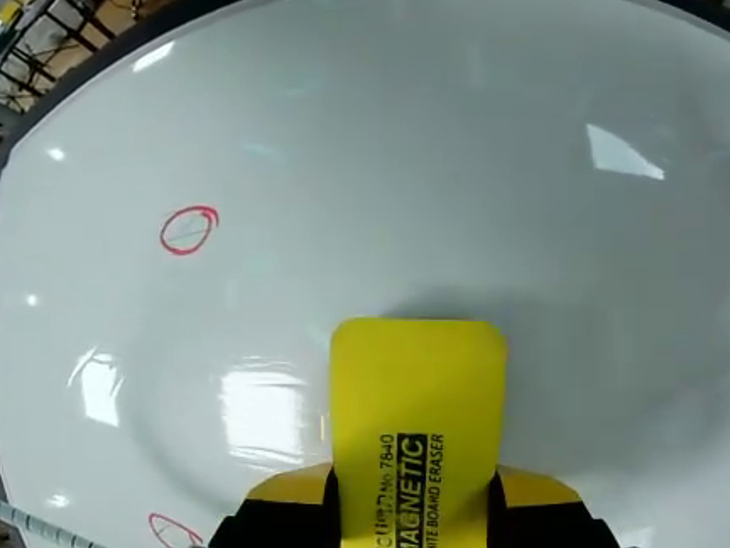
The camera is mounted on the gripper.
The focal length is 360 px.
[request] Can you tell how far the eraser located at column 414, row 462 is from the camera, in inches?
[reply] 3.2
[request] Can you tell how far the point at column 409, row 38 is from the camera, in inches?
[reply] 5.6
[request] Can you tell how far the point at column 490, row 334 is from the camera, in inches?
[reply] 3.3
[request] Can you tell how far the point at column 284, row 208 is from the camera, in inches?
[reply] 5.5
